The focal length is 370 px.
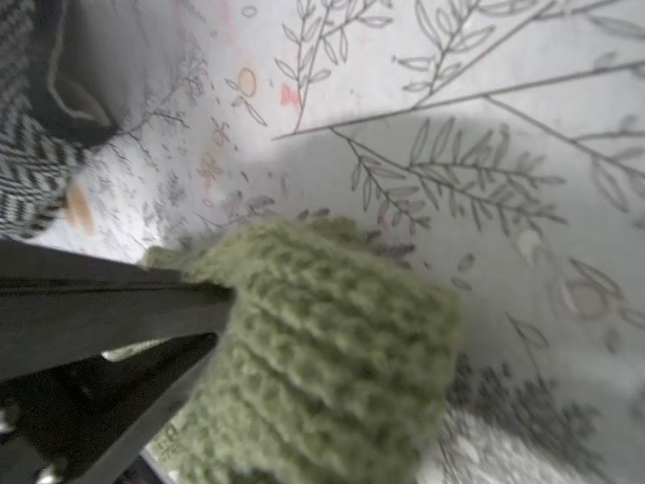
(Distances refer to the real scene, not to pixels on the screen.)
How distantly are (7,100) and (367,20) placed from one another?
0.19m

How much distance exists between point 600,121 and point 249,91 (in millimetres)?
98

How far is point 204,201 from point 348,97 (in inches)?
3.58

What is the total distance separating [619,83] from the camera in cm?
5.4

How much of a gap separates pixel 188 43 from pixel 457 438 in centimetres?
15.0

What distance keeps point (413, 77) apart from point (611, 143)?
1.61 inches

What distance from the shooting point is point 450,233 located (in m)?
0.09

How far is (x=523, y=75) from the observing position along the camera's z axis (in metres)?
0.06

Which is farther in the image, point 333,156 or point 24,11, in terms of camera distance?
point 24,11

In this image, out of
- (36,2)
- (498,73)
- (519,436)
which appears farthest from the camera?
(36,2)

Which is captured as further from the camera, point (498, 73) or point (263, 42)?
point (263, 42)

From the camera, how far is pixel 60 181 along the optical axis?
232 mm

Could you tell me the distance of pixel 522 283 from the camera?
0.08 m

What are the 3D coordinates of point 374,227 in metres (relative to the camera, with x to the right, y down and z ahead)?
(0.015, -0.004, 0.101)

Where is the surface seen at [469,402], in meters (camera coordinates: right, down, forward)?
(0.040, 0.040, 0.098)

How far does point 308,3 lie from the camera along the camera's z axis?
0.303 feet

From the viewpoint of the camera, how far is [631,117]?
0.179ft

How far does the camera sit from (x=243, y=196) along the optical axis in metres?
0.14

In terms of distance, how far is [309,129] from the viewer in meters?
0.11

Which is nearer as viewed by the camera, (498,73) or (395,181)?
(498,73)

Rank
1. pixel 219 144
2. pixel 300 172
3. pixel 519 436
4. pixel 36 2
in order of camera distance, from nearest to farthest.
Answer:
pixel 519 436 → pixel 300 172 → pixel 219 144 → pixel 36 2

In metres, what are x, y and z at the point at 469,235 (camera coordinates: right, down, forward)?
(0.034, -0.001, 0.082)

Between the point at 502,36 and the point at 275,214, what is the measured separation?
0.287ft
